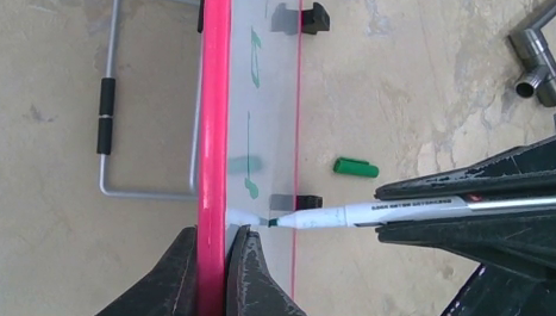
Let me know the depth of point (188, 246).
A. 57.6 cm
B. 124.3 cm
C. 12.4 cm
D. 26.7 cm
C
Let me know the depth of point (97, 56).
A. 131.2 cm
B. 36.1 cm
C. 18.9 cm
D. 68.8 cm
B
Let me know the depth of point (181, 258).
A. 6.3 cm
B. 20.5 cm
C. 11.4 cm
C
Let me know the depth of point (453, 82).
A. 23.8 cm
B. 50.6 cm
B
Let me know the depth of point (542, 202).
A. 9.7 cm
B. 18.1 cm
B
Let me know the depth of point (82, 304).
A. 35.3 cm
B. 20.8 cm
A
